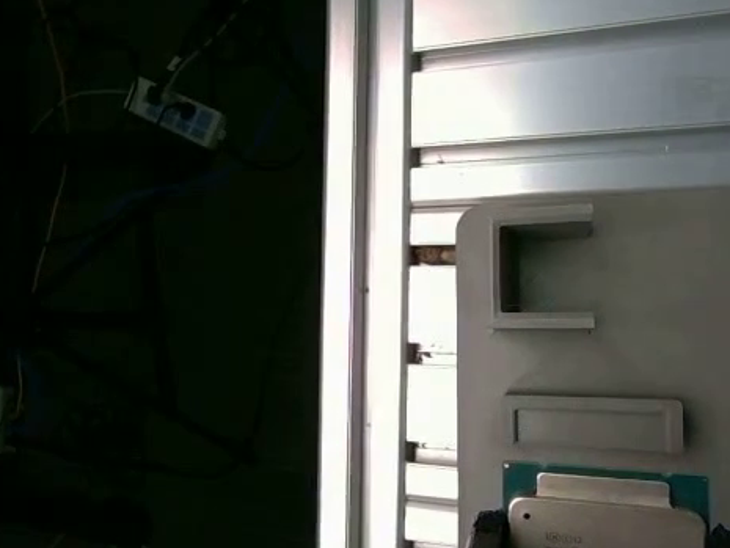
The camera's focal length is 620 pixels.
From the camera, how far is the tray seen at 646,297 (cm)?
17
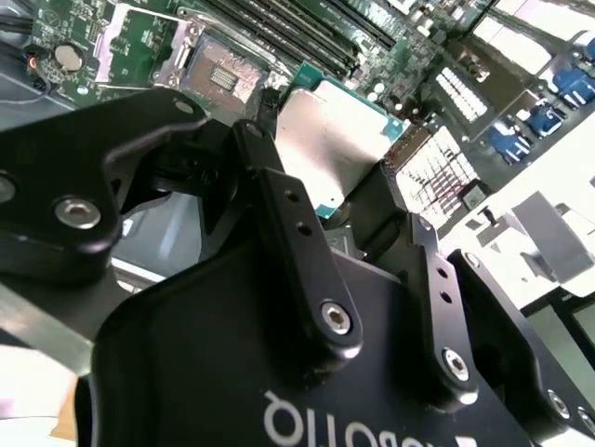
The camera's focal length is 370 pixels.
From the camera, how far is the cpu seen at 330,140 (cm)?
15
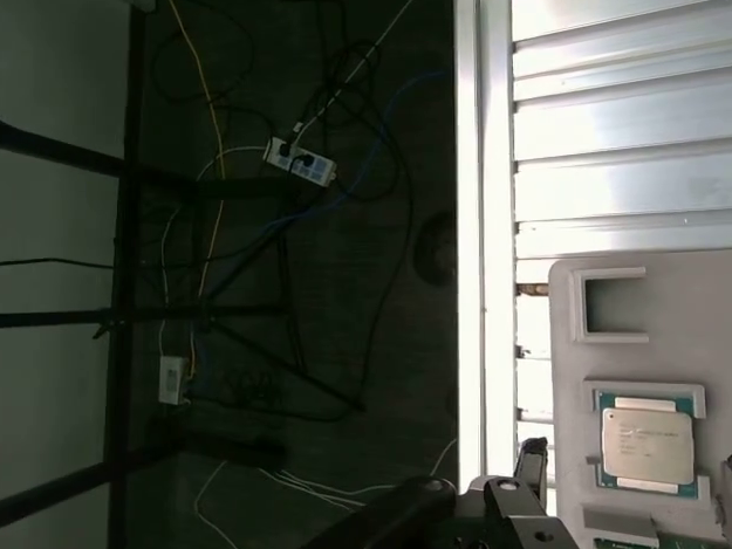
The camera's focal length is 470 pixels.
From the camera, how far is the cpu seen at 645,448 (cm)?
26
